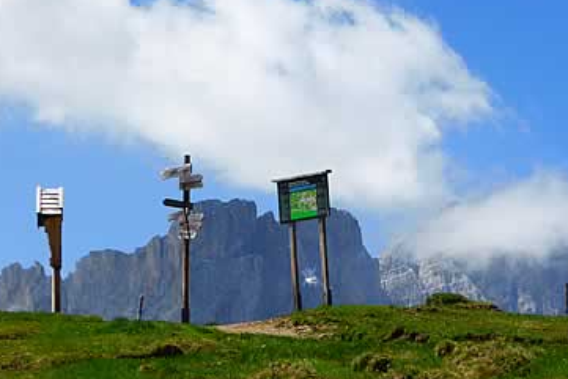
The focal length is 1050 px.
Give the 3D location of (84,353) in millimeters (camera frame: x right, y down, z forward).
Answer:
(-5227, 4287, 27664)

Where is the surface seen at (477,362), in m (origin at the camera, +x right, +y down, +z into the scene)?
(4.17, 3.73, 22.48)

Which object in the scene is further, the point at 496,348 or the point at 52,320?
the point at 52,320

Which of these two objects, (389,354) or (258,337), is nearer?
(389,354)

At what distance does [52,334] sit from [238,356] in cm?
998

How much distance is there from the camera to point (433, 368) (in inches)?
886

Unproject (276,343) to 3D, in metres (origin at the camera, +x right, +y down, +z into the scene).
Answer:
(-0.21, 4.24, 28.87)

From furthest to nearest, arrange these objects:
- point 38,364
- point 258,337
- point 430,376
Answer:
1. point 258,337
2. point 38,364
3. point 430,376

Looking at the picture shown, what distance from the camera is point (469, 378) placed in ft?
69.3

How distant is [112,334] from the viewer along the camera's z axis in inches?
1284

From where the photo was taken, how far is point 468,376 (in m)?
21.2

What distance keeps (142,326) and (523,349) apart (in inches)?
577

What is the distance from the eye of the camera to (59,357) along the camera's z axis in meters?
26.7

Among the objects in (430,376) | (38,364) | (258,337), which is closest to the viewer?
(430,376)

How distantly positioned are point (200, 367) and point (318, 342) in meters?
6.65

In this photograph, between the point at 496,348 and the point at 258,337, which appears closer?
the point at 496,348

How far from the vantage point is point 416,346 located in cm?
2696

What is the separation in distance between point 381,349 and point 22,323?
15.1m

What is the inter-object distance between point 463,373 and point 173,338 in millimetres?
10486

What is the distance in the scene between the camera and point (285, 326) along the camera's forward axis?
38755mm

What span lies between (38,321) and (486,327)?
50.3 ft

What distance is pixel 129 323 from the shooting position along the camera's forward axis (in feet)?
113

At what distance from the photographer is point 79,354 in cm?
2738
